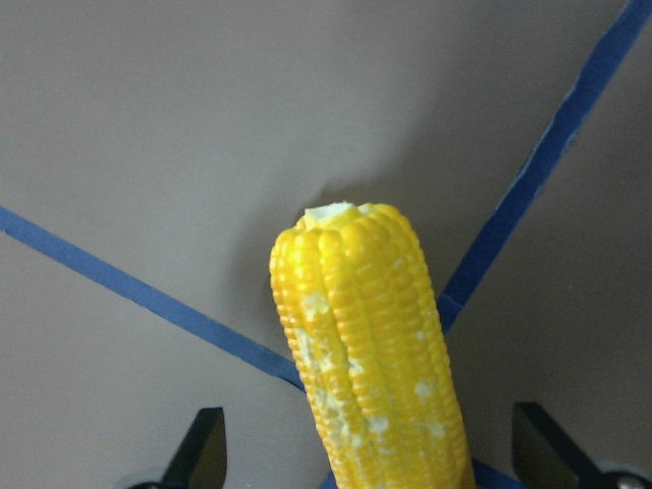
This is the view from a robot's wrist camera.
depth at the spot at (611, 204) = 16.5 cm
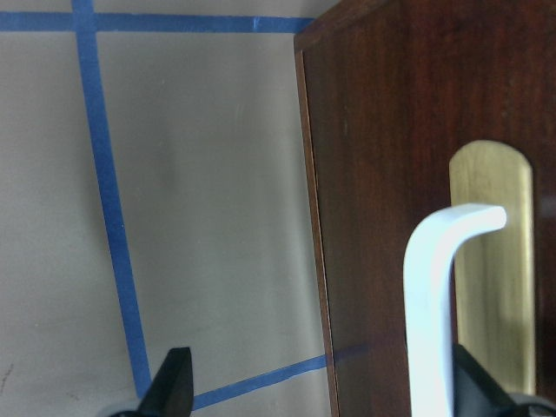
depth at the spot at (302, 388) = 29.7 cm
